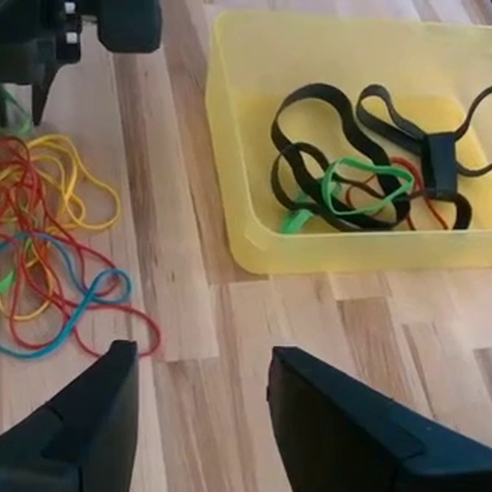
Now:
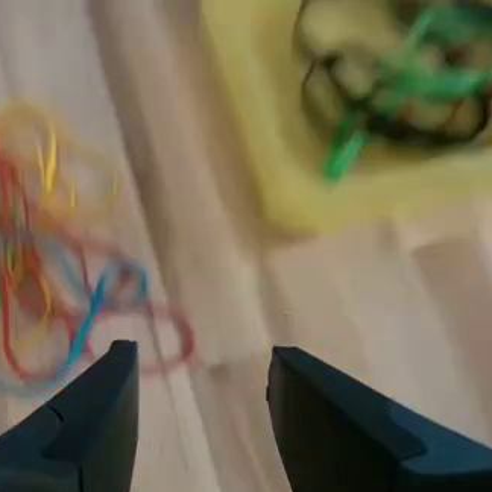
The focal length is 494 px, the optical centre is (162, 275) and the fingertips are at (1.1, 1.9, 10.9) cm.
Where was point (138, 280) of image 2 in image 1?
[124, 285]
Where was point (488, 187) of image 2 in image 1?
[400, 263]
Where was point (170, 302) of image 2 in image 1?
[146, 307]
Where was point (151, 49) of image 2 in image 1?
[161, 118]
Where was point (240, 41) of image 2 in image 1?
[231, 125]
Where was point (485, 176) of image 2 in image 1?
[400, 253]
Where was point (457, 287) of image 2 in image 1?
[367, 333]
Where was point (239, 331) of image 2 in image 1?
[197, 338]
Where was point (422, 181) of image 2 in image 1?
[354, 247]
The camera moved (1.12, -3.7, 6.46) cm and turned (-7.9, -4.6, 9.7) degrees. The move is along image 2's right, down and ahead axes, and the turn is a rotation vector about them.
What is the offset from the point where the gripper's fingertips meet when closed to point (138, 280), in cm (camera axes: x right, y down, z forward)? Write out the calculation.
In image 1: (124, 285)
Lens distortion: small
With the camera's turn undone = (124, 285) rotated by (7.9, 4.6, -9.7) degrees = (160, 220)
Shift in y = 220 - 280 = -60 px
Pixels from centre = 220 - 275 = -55 px
Depth = (focal length × move down - pixels from centre × move ahead) / shift = (494 × (-3.7) - (-55) × 6.46) / (-60) = (-1827.8 - (-355.3)) / (-60) = -1472.5 / (-60) = 24.5 cm
Right of the camera = (x - centre x) × depth / focal length = (138 - 162) × 24.5 / 494 = -1.2 cm
Down from the camera = (y - centre y) × depth / focal length = (280 - 275) × 24.5 / 494 = 0.2 cm
Offset = (right, down, depth) - fingertips = (-1.2, 0.2, 24.5) - (1.1, 1.9, 10.9) = (-2.3, -1.7, 13.6) cm
Would the fingertips close on that exact spot? no
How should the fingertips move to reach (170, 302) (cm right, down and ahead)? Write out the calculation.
In image 1: (146, 307)
Lens distortion: small
With the camera's turn undone = (146, 307) rotated by (7.9, 4.6, -9.7) degrees = (185, 238)
Shift in y = 238 - 302 = -64 px
Pixels from centre = 238 - 275 = -37 px
Depth = (focal length × move down - pixels from centre × move ahead) / shift = (494 × (-3.7) - (-37) × 6.46) / (-64) = (-1827.8 - (-239.02)) / (-64) = -1588.78 / (-64) = 24.8 cm
Right of the camera = (x - centre x) × depth / focal length = (170 - 162) × 24.8 / 494 = 0.4 cm
Down from the camera = (y - centre y) × depth / focal length = (302 - 275) × 24.8 / 494 = 1.4 cm
Offset = (right, down, depth) - fingertips = (0.4, 1.4, 24.8) - (1.1, 1.9, 10.9) = (-0.7, -0.5, 13.9) cm
Would the fingertips close on that exact spot? no
